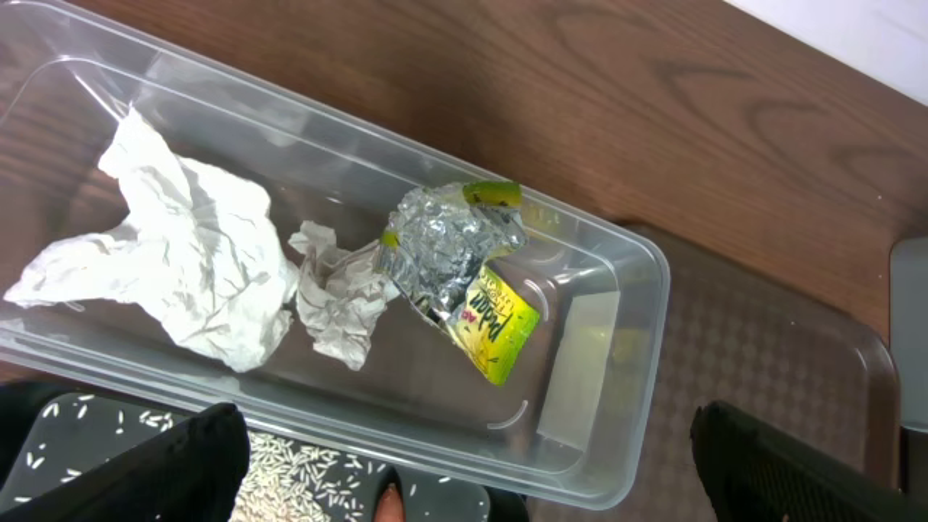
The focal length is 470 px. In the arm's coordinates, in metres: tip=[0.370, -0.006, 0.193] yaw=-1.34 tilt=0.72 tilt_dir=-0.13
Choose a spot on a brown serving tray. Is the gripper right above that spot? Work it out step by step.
Brown serving tray: at (764, 350)
Where the gripper would land: (364, 384)
Error right in the picture ≈ 0.310 m
Error up in the picture ≈ 0.024 m
Picture right, in the arm's axes = (cos(yaw), sin(yaw)) = (cos(-1.34), sin(-1.34)) = (0.229, -0.973)
Picture up, in the arm's axes = (-sin(yaw), cos(yaw)) = (0.973, 0.229)
Move = error right × picture right + error up × picture up = 0.310 × (0.229, -0.973) + 0.024 × (0.973, 0.229) = (0.094, -0.296) m
Goal = tip + move = (0.370, -0.006) + (0.094, -0.296) = (0.464, -0.302) m
Distance to move = √(0.094² + (-0.296)²) = 0.311 m
Lined up (within 0.02 m)? 0.311 ≥ 0.02, so no
